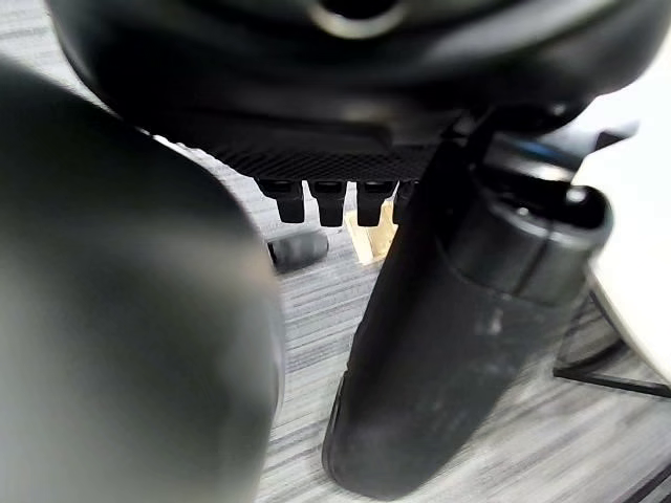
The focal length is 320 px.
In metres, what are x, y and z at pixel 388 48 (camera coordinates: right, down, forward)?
(0.005, -0.029, 0.042)

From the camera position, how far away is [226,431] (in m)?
0.082

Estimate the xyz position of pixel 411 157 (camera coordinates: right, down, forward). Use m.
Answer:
(0.013, -0.023, 0.068)

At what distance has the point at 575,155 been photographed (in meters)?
0.049

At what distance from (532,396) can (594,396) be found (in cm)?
18.8

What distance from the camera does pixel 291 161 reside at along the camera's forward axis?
7.5 centimetres

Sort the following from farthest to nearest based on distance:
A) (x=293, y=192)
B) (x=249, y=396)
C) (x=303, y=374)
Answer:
(x=303, y=374) > (x=293, y=192) > (x=249, y=396)

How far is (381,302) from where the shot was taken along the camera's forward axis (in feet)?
0.203

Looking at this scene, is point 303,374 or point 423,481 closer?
point 423,481

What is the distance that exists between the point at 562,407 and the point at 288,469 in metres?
0.643

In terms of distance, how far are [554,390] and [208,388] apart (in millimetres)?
896

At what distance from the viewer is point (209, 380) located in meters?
0.076

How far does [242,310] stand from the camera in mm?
87

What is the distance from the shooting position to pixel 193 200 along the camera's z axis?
8.0 centimetres

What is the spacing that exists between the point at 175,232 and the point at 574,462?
1001 mm

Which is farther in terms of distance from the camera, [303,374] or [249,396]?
[303,374]

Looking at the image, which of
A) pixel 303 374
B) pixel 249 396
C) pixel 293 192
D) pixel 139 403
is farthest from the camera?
pixel 303 374

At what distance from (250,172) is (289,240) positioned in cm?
51.4

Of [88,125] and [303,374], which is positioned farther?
[303,374]

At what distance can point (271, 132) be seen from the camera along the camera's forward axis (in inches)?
2.32

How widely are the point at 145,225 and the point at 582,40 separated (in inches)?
3.22

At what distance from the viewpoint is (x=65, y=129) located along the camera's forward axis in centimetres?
6.4

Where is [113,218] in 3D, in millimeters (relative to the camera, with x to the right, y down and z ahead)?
(-48, -10, 64)
